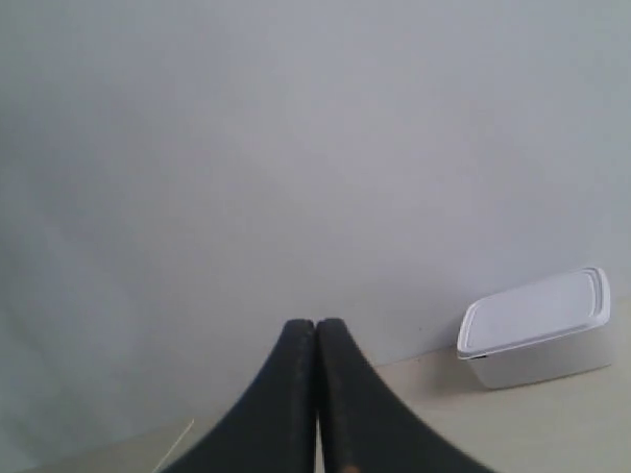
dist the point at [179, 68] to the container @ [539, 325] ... 24 inches
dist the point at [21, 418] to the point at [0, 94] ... 39 inches
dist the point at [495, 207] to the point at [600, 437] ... 12 inches
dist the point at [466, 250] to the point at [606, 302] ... 8 inches
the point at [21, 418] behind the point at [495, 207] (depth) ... 30 inches
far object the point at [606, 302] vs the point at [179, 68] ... the point at [179, 68]
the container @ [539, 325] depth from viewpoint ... 25 inches
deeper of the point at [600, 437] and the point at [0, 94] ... the point at [0, 94]
